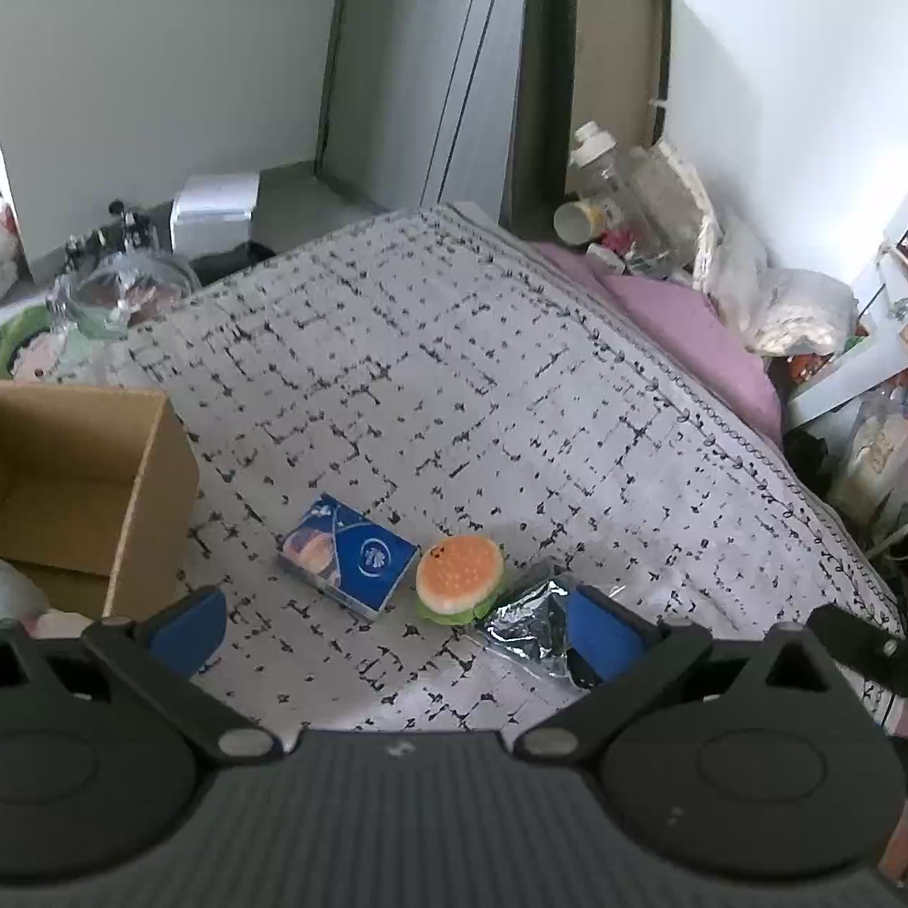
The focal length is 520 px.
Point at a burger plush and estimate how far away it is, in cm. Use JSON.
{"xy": [461, 568], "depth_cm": 29.1}
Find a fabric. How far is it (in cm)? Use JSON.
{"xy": [406, 367], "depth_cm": 40.7}
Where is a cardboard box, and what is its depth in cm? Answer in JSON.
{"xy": [73, 483], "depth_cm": 30.5}
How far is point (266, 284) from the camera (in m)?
0.43
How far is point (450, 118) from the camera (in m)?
1.01
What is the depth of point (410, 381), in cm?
40.0
